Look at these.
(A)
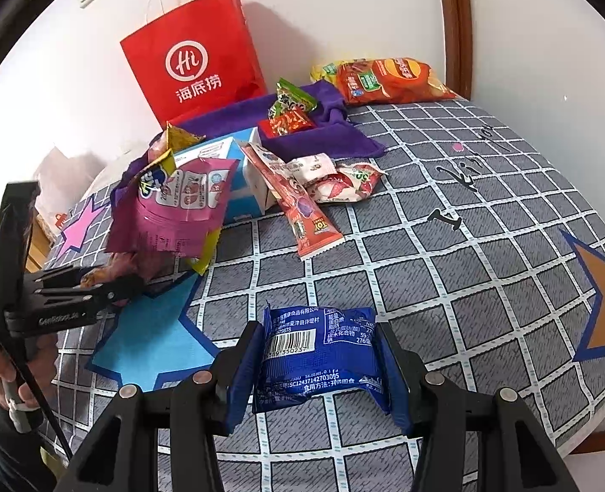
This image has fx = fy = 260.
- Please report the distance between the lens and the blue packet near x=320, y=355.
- 9.2cm
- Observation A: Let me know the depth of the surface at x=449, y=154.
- 24.8cm
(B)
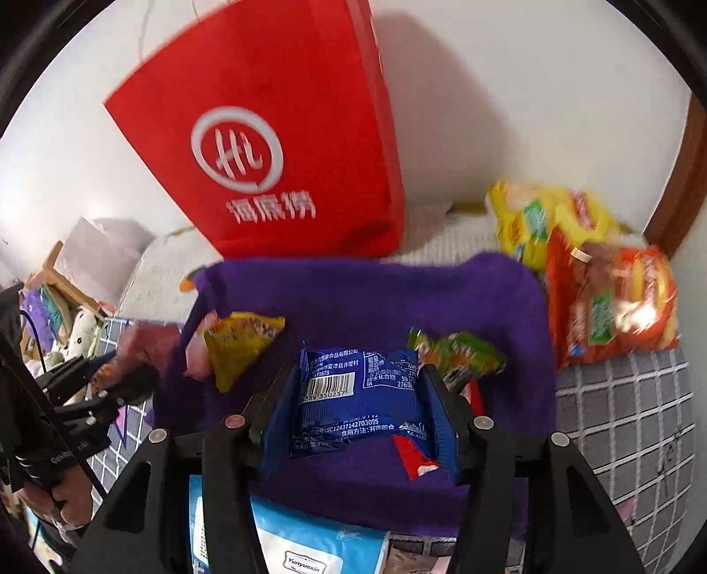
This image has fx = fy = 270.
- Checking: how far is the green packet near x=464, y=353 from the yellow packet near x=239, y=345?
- 18.2cm
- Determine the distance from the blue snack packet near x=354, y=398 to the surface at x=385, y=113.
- 20.7cm
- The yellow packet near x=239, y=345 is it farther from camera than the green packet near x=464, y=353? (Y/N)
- Y
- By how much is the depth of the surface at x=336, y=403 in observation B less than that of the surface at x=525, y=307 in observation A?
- 3.2cm
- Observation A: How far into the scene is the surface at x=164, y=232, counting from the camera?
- 16.8cm
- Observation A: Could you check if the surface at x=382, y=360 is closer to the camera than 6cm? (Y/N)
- N
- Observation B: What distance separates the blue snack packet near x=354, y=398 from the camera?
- 9.5cm
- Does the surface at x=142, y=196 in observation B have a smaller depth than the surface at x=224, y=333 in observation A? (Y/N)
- N
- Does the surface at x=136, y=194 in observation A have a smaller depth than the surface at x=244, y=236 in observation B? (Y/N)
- Y
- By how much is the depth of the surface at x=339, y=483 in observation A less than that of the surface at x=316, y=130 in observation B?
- 6.1cm
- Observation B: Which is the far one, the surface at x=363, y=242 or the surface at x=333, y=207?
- The surface at x=363, y=242
